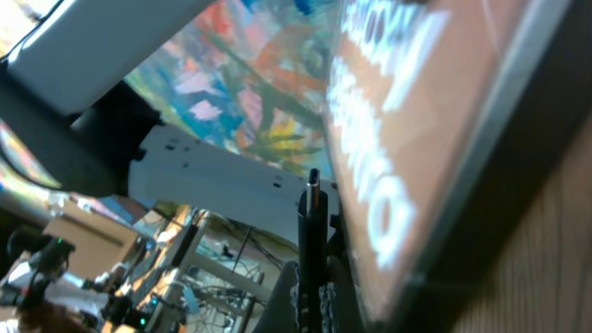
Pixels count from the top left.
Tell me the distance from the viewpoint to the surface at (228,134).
135.8 cm
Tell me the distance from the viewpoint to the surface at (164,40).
21.6 cm
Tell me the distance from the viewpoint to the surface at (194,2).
18.8 cm
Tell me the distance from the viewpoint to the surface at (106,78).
22.8 cm
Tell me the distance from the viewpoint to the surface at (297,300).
7.0 cm
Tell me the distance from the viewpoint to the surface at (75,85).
22.9 cm
